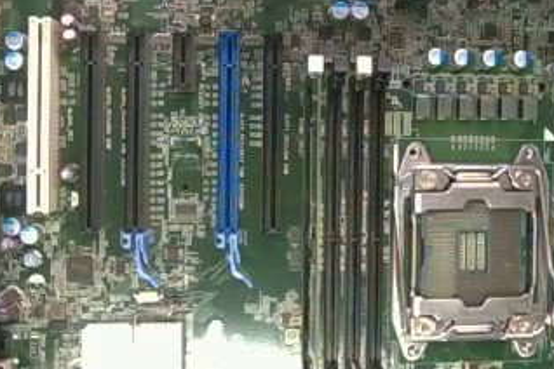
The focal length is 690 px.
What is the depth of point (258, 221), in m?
0.321
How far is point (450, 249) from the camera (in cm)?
32.7
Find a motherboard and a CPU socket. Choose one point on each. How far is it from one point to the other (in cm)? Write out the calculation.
Motherboard: pixel (272, 167), depth ≈ 32.1 cm
CPU socket: pixel (472, 265), depth ≈ 32.8 cm
Gap across the image ≈ 10.6 cm
Depth gap = 32.8 - 32.1 = 0.7 cm
Distance = sqrt(gap across the image^2 + depth gap^2) = sqrt(10.6^2 + 0.7^2) = 10.6 cm
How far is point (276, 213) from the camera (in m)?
0.320
